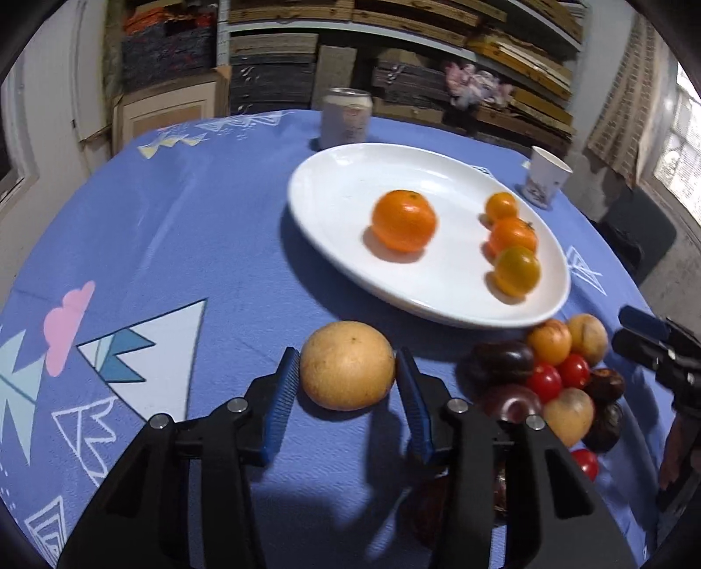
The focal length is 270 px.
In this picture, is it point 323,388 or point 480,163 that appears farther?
point 480,163

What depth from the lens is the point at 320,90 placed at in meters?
1.008

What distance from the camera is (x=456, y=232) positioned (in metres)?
0.230

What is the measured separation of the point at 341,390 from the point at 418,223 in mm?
119

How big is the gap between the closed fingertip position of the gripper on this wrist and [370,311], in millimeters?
45

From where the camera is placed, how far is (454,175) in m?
0.289

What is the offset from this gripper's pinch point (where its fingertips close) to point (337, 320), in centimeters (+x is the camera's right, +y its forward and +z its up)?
(-0.5, 3.1, 1.6)

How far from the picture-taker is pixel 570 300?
0.653 ft

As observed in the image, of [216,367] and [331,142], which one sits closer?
[216,367]

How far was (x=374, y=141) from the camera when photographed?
14.01 inches

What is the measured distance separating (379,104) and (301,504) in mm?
1365

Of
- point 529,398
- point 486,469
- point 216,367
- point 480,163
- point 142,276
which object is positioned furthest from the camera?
point 480,163

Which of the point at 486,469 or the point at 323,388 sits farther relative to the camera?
the point at 323,388

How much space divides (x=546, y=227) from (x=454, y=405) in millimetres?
250

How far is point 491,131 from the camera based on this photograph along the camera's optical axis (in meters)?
1.061

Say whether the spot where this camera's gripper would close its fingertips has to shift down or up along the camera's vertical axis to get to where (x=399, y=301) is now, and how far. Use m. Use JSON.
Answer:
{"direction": "up", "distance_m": 0.028}

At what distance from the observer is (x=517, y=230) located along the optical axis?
0.603 ft

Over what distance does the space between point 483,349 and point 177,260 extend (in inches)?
8.46

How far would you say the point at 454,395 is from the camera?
5.34 inches

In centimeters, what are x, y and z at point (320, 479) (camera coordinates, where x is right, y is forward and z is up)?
(-1.2, 10.2, -8.9)

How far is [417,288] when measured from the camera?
176 millimetres

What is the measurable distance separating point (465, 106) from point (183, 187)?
49.86 inches

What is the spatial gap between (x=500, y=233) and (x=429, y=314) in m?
0.120

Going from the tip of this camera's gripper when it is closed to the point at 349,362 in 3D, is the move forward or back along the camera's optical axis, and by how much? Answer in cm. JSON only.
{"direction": "back", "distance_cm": 2.2}

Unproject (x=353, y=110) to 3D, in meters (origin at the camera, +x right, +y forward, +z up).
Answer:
(0.009, 0.278, 0.217)

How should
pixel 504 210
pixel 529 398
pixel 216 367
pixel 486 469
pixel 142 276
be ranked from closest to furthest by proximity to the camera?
pixel 486 469 → pixel 529 398 → pixel 216 367 → pixel 142 276 → pixel 504 210

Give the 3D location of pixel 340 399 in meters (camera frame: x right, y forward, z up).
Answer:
(-0.002, 0.107, -0.047)
